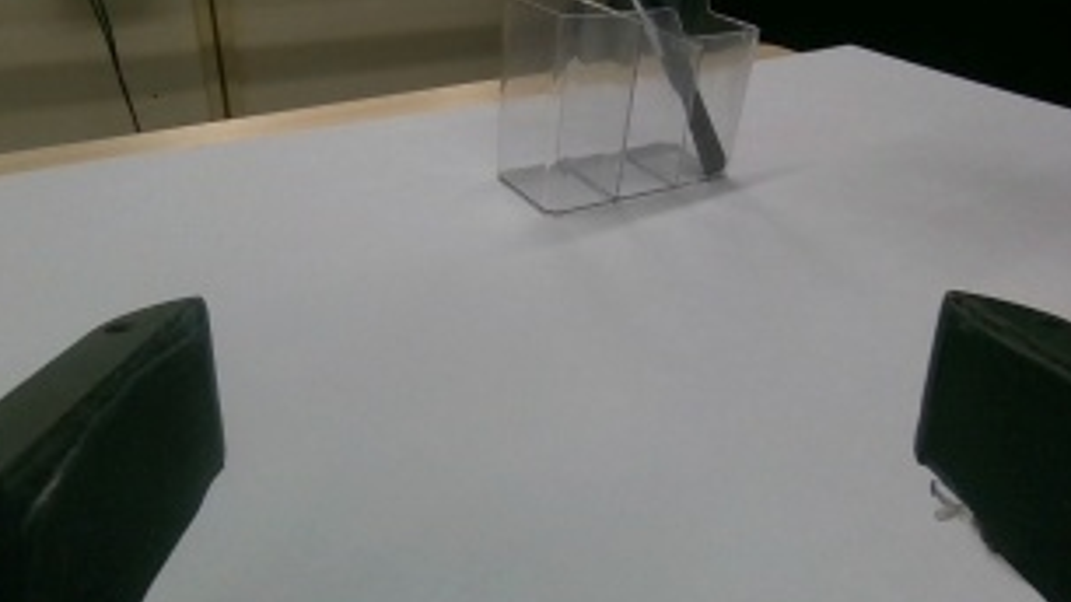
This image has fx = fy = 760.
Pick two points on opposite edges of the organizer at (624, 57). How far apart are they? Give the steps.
Physical span: about 13.1 cm
Opposite edges: (502, 96), (743, 96)
Span in the image = 743 - 502 = 241 px
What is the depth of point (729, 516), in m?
0.23
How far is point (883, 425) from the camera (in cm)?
26.3
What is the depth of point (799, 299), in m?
0.33
